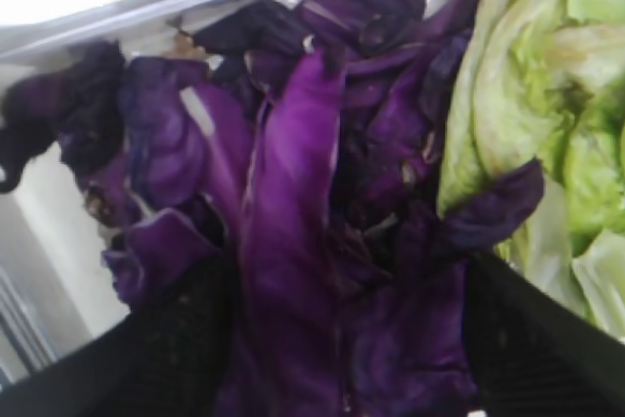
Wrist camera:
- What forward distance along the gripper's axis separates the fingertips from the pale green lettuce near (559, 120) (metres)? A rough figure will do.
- 0.03 metres ahead.
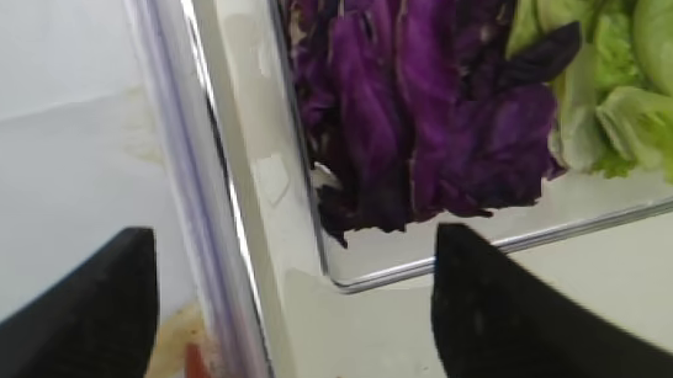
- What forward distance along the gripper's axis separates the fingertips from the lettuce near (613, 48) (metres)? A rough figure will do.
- 0.13 metres ahead.
